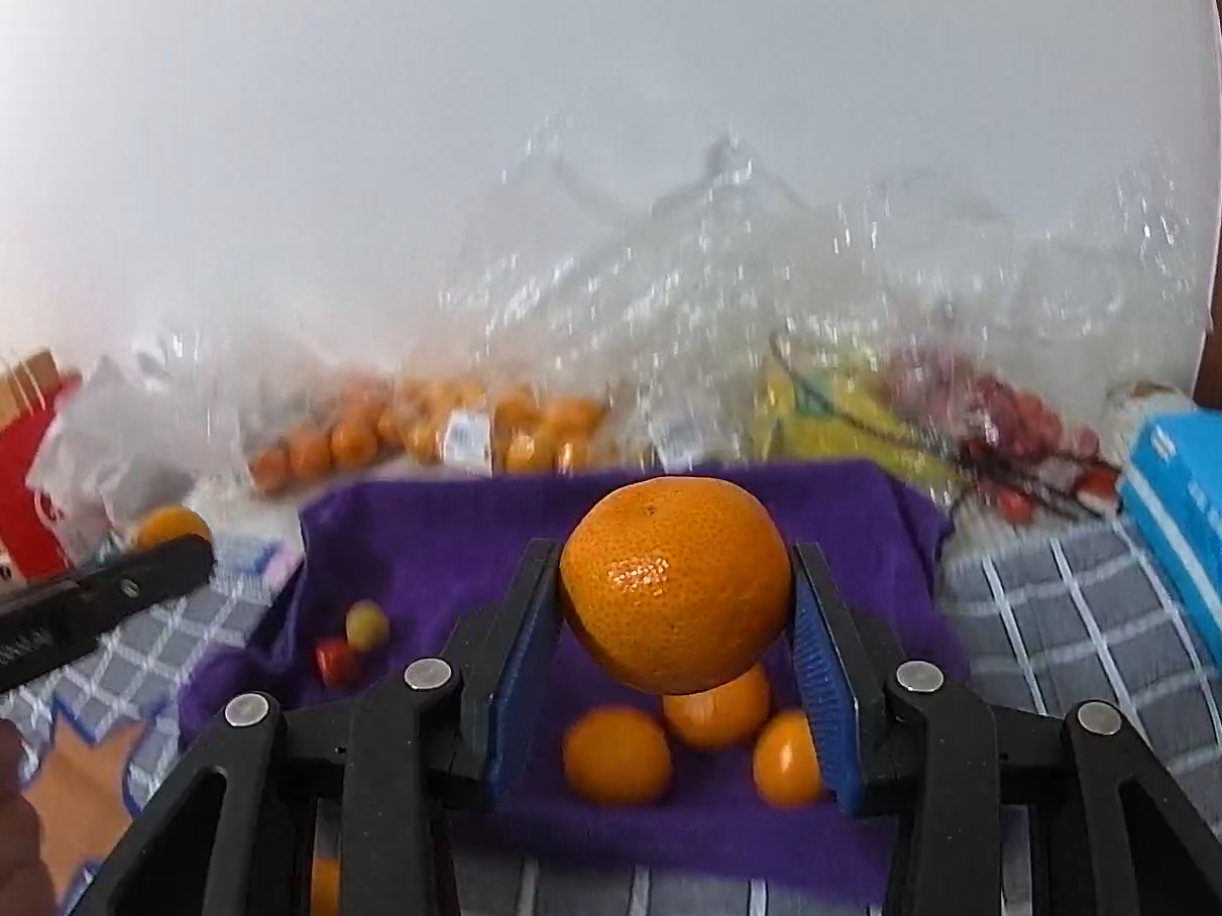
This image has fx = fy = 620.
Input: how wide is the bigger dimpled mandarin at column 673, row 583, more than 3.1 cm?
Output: yes
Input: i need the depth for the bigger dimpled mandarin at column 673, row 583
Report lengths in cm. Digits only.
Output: 9.9
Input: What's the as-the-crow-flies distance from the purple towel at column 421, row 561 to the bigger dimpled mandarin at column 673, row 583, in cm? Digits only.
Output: 29.7
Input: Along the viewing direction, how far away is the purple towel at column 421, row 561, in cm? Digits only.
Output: 34.5
